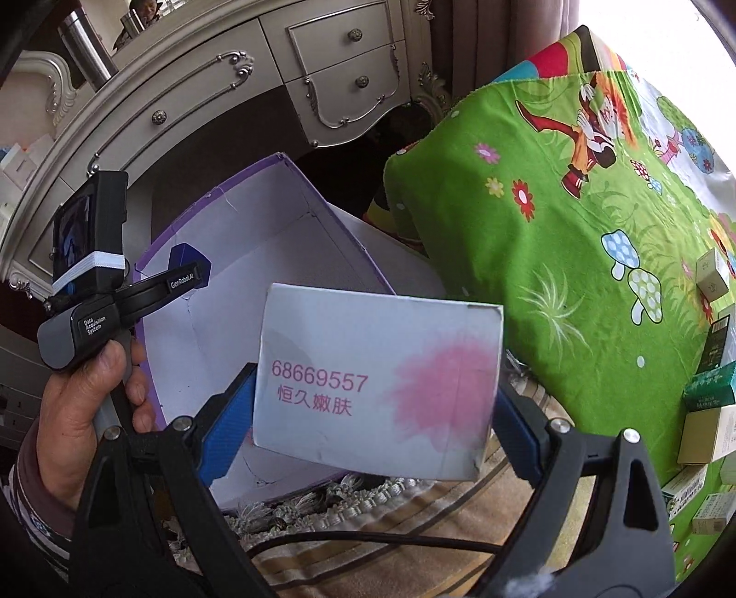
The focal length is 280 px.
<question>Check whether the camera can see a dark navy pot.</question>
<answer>no</answer>
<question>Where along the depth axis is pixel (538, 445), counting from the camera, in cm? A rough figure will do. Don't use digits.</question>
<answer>six centimetres</answer>
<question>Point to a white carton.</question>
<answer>(377, 384)</answer>
